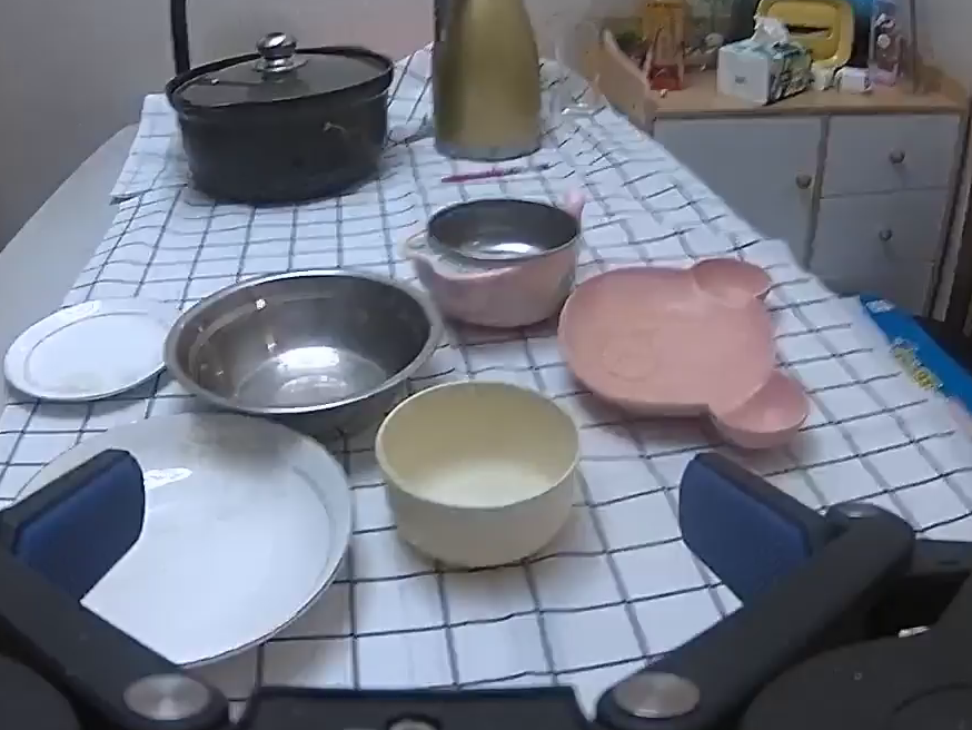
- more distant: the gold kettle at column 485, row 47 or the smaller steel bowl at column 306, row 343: The gold kettle.
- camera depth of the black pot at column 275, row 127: 0.858 m.
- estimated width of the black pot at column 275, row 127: 0.240 m.
